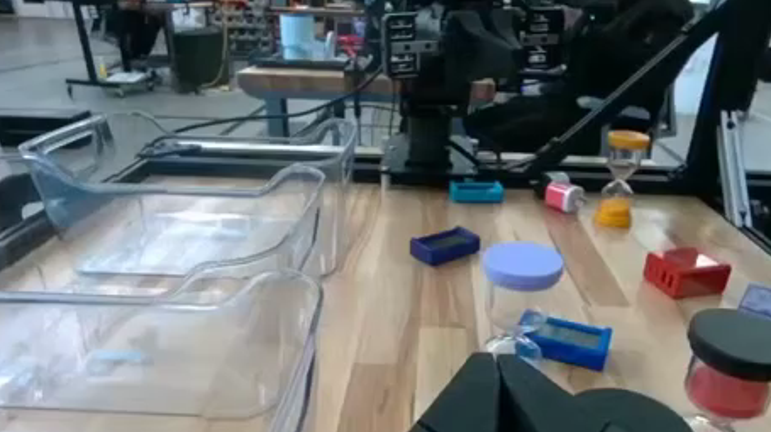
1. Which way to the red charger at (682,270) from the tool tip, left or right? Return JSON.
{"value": "right"}
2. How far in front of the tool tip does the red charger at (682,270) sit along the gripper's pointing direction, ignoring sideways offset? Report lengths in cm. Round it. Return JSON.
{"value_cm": 33}
